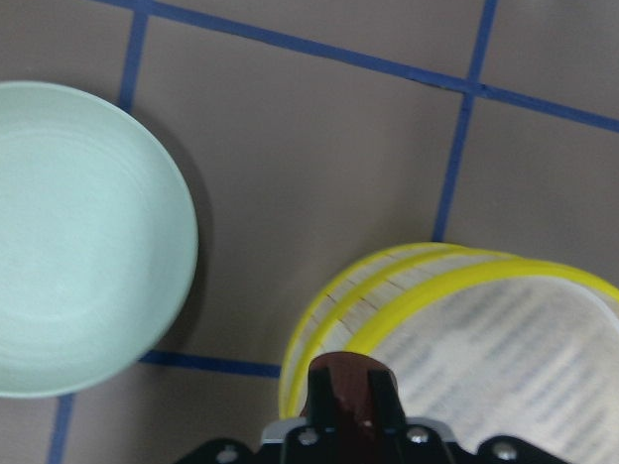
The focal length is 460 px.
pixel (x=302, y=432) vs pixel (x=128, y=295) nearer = pixel (x=302, y=432)
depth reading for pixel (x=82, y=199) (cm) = 31
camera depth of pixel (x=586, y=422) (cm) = 28
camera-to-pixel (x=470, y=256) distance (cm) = 26
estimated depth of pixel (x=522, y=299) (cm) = 27
